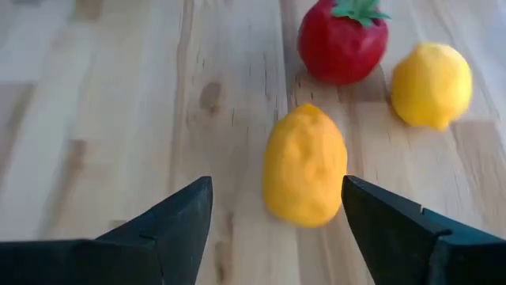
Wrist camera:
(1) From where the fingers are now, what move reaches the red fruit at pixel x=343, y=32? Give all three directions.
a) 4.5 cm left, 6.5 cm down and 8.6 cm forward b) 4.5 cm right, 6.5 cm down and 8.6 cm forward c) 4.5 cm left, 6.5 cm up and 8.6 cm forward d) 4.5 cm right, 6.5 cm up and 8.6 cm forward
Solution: d
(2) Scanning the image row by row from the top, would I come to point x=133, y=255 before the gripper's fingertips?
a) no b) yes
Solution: a
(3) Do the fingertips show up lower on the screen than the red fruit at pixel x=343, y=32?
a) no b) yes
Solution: b
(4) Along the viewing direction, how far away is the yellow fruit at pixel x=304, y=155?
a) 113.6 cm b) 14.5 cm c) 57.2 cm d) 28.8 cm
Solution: b
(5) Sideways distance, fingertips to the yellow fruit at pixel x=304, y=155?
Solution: 1.6 cm right
